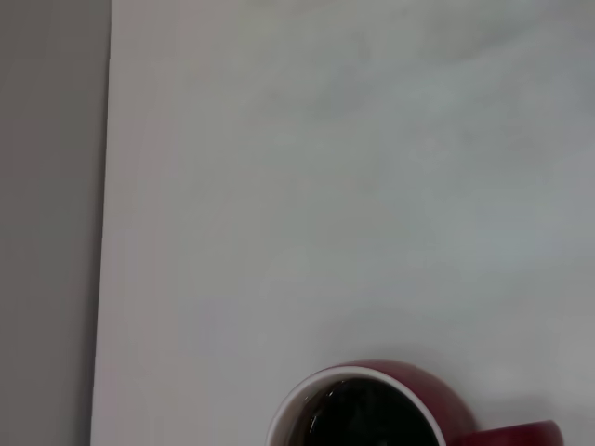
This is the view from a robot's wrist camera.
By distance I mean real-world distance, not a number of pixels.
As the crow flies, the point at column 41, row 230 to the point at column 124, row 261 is 57 mm.
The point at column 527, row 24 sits 339 mm from the camera.
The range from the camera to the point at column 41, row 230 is 386 mm.
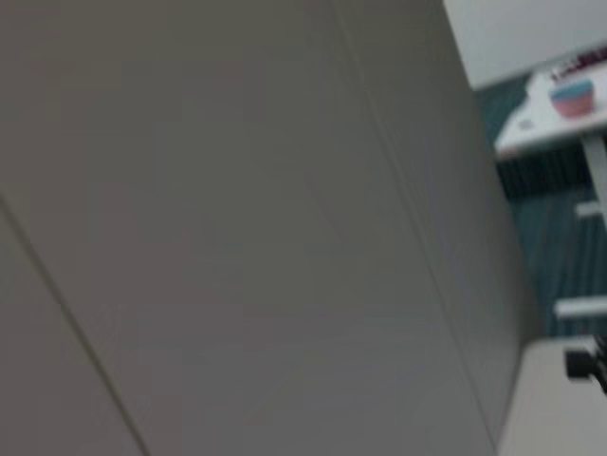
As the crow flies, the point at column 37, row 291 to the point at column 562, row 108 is 1325 mm.
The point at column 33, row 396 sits 257 mm from the camera.
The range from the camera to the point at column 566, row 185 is 2644 mm.
